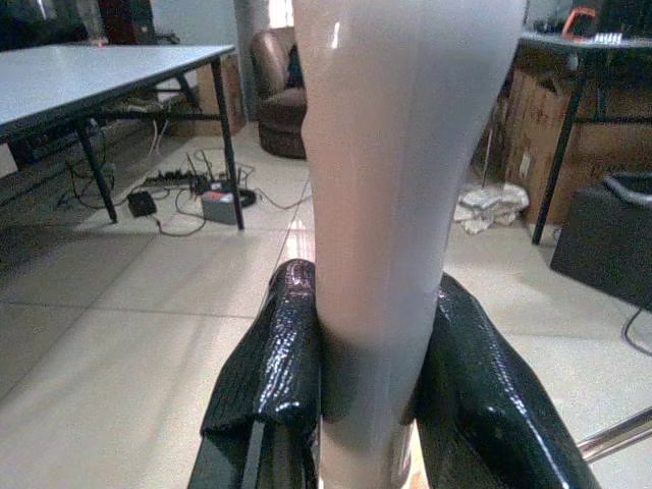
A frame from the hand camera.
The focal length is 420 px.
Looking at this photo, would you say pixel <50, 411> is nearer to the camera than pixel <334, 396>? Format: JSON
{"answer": false}

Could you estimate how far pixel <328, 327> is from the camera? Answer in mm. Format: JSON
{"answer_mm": 67}

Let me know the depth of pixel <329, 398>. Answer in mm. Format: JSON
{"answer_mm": 69}

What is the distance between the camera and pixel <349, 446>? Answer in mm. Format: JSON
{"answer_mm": 79}

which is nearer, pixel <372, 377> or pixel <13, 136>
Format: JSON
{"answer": "pixel <372, 377>"}

